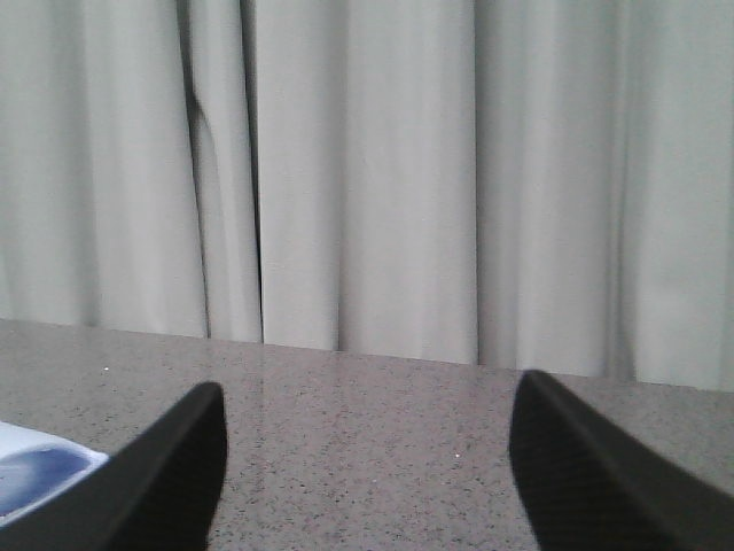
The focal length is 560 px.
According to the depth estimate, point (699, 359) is 0.589 m from the camera.
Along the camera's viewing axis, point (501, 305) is 0.643 m out.
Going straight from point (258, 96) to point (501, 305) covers 0.368 m.
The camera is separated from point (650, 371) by 0.611 m.
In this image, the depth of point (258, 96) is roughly 0.647 m.
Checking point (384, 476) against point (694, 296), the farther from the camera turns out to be point (694, 296).
